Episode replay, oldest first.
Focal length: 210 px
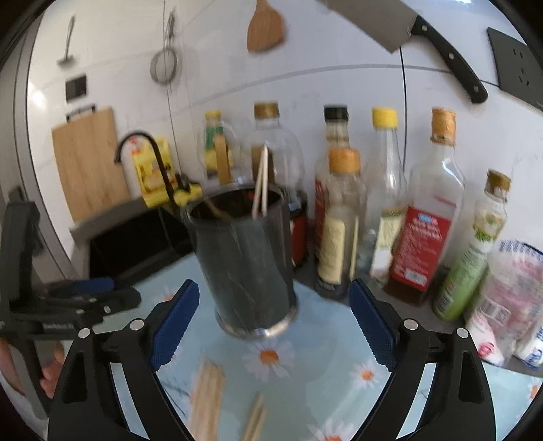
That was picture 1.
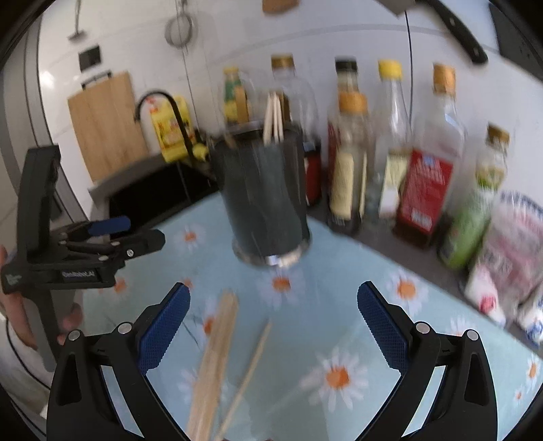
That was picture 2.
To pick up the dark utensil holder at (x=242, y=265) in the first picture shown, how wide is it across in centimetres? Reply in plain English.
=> About 9.2 centimetres.
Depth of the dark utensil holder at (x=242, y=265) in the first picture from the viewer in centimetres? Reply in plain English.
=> Roughly 18.0 centimetres.
